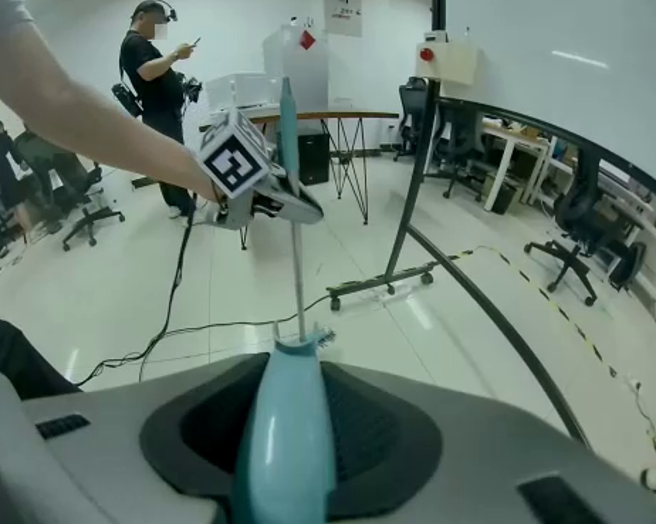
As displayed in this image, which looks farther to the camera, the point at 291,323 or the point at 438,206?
the point at 438,206

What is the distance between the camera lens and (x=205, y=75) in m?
1.640

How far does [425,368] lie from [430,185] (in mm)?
1942

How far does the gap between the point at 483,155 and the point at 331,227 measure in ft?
5.158

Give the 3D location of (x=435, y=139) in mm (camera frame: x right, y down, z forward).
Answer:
(1090, -1184, 1875)

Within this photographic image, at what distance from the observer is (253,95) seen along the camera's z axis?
1.229m

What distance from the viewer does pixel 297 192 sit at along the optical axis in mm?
302

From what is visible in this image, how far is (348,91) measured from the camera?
222.8cm

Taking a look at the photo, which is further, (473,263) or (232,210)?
(473,263)

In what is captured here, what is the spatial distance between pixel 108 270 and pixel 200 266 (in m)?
0.735

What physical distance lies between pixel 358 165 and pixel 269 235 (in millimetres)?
1691

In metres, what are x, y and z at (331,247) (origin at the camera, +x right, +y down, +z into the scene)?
(0.022, -0.085, 1.293)

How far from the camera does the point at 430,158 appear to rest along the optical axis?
2.183m

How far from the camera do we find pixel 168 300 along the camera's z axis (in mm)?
905

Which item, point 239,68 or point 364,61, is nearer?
point 239,68

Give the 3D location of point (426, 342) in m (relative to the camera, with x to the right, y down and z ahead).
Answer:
(0.419, 0.337, 0.852)

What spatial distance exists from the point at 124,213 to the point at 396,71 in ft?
12.071

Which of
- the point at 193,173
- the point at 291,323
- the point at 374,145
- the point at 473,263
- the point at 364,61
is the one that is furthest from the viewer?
the point at 374,145

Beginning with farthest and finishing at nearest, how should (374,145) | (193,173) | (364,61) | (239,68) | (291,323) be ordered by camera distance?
(374,145) → (364,61) → (239,68) → (291,323) → (193,173)

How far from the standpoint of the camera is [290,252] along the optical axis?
1.247 m

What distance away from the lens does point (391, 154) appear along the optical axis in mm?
3030

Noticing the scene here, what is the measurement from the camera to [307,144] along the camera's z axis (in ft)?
5.802

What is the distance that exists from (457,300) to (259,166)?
1.134 m
